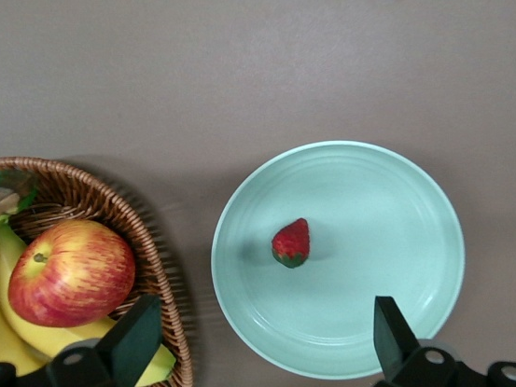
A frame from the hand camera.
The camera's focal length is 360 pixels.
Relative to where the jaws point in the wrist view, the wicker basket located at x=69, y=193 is three centimetres up.
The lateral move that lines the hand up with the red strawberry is one centimetre to the right.
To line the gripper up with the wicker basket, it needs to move sixteen centimetres to the left.
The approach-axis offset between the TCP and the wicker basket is twelve centimetres.
